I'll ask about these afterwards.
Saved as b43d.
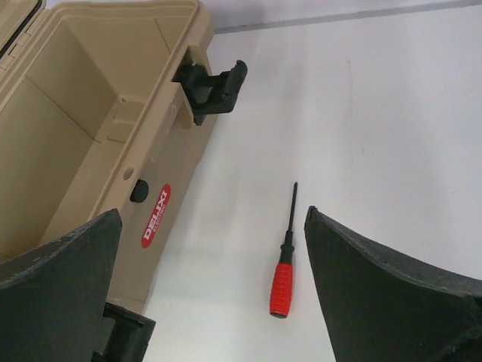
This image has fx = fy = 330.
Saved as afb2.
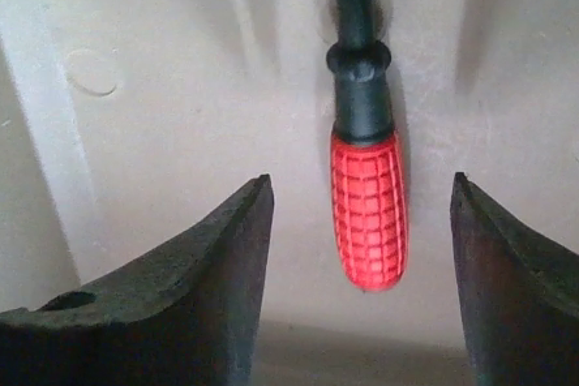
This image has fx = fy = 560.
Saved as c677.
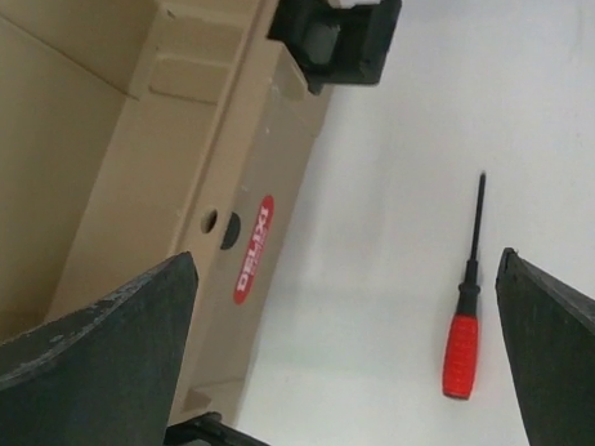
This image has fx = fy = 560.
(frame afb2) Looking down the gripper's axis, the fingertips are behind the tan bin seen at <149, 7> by 4cm.
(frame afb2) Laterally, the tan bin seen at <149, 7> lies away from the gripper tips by 6cm left.
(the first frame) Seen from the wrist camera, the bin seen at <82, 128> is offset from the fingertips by 20cm left.
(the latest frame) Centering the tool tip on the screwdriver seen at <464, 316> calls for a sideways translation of 8cm right.
